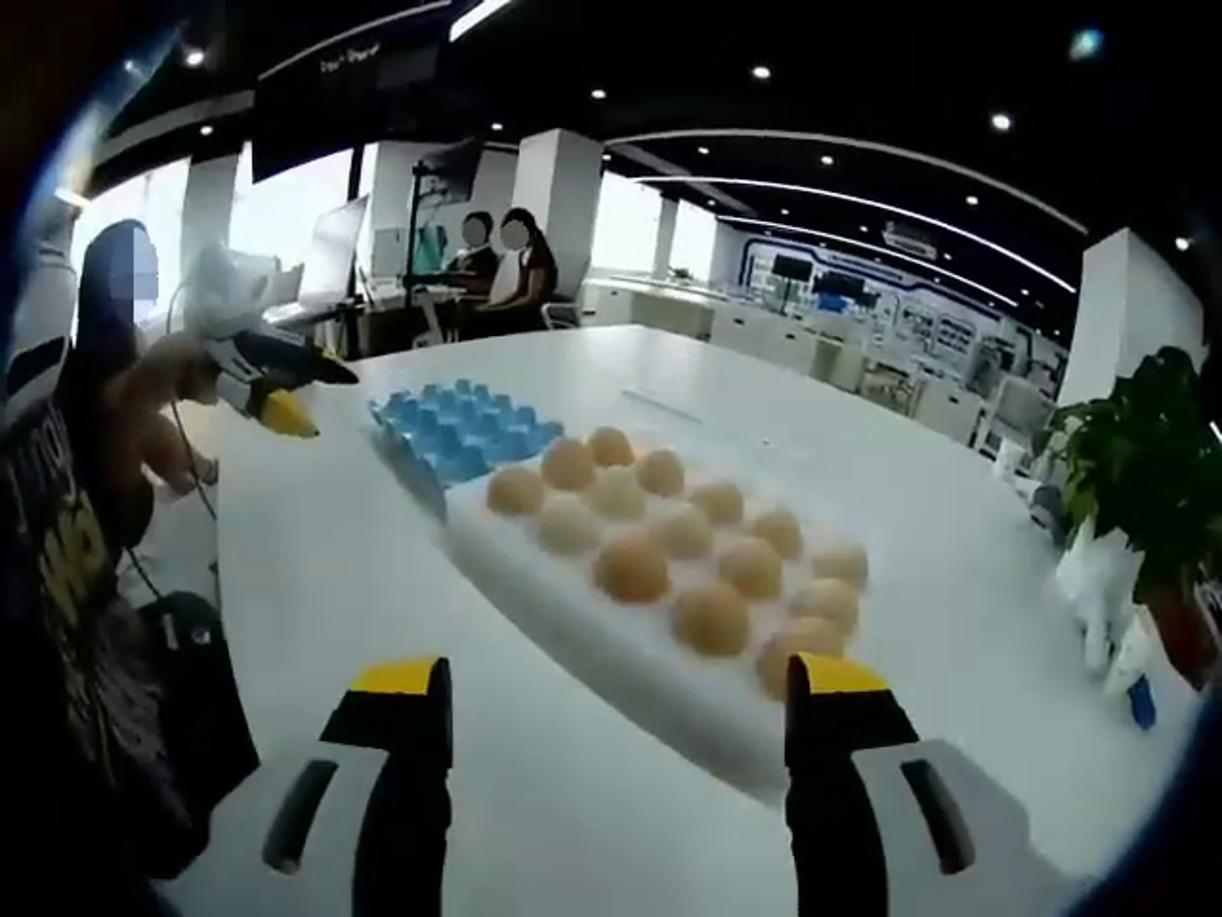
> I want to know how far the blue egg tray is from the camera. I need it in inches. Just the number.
13.7
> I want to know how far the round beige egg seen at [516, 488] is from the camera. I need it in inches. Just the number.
10.3
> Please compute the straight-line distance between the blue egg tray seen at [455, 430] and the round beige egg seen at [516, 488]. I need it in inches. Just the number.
5.1
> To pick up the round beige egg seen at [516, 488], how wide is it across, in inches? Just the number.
1.5
